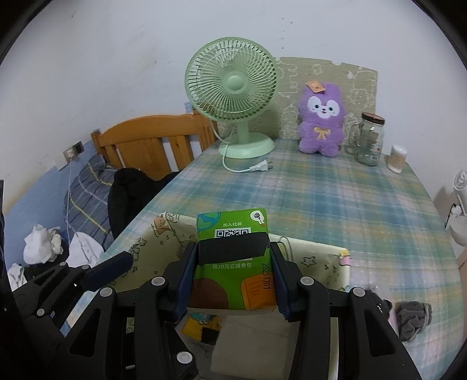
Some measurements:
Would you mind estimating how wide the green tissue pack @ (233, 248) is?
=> Approximately 4.3 centimetres
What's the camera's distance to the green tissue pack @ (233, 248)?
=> Approximately 10.8 centimetres
